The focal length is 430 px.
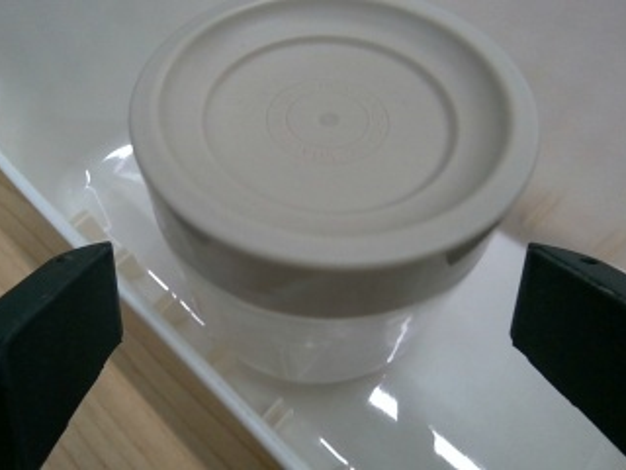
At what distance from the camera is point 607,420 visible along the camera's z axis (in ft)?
0.248

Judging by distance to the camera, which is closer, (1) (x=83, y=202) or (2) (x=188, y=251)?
(2) (x=188, y=251)

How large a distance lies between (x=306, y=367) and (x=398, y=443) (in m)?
0.037

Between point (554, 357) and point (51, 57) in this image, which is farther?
point (51, 57)

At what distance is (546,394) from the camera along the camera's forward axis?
0.471 feet

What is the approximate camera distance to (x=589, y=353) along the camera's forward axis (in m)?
0.078

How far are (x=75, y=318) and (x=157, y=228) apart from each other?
10.4 centimetres

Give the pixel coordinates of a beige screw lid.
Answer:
(329,187)

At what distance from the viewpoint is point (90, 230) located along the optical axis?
16.8cm

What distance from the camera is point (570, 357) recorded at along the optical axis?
0.082 m

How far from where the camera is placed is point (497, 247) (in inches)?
6.76

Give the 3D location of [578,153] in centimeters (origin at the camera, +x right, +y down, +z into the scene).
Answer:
(9.0, -2.8, 15.2)

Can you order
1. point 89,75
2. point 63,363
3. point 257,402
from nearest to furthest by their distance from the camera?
point 63,363, point 257,402, point 89,75

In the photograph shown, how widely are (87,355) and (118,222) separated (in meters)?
0.108

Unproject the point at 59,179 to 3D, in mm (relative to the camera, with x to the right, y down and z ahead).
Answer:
(-106, -23, 169)

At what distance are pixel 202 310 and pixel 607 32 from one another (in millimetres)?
152

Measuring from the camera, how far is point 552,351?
86 millimetres

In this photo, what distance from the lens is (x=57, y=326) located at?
6.5 centimetres
